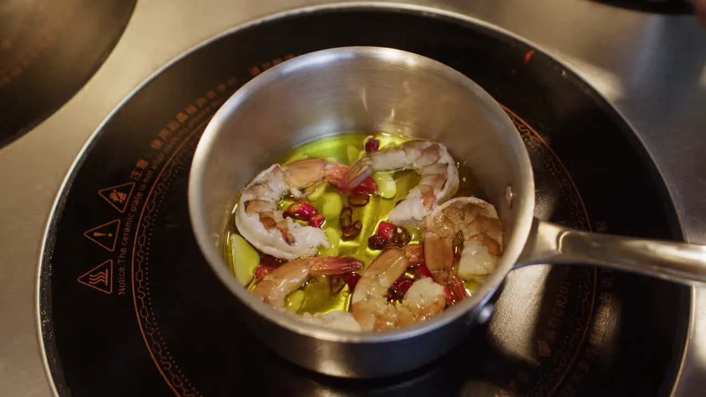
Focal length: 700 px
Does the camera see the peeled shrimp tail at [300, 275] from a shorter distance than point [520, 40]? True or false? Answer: True.
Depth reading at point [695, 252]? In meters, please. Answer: 0.277
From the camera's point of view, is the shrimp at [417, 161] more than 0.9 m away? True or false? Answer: False.
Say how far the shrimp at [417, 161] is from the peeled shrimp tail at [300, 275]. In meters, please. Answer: 0.094
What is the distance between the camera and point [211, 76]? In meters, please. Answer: 0.397
